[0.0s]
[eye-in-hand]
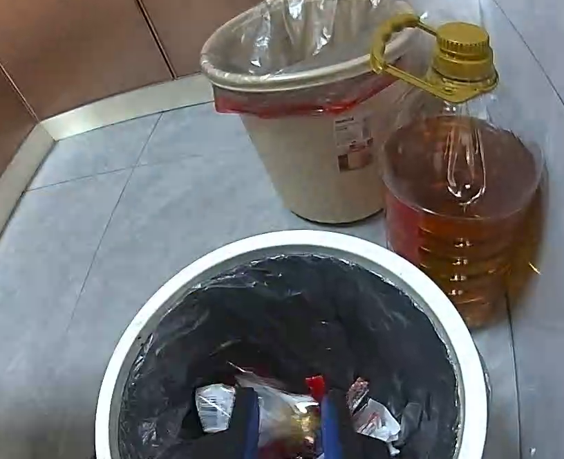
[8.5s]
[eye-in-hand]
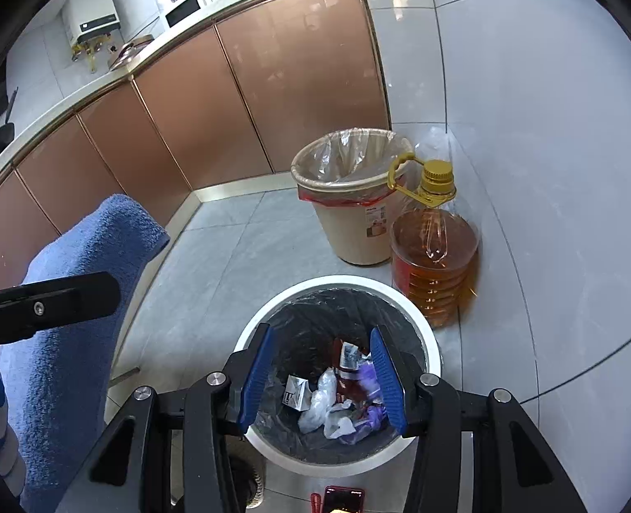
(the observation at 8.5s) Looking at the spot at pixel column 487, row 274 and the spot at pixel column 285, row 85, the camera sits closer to the spot at pixel column 487, row 274.
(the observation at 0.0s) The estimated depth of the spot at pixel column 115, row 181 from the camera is 868 mm.
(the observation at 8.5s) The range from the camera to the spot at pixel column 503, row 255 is 267 mm.
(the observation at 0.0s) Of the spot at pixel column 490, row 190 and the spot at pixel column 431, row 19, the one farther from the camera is the spot at pixel column 431, row 19.
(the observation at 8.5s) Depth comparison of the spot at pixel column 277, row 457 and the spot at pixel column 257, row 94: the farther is the spot at pixel column 257, row 94.
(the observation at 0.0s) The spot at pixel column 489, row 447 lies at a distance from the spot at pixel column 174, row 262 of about 532 mm.
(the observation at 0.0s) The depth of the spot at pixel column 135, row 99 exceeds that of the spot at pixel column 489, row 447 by 571 mm.
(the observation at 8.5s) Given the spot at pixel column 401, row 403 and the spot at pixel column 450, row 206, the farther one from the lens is the spot at pixel column 450, row 206.
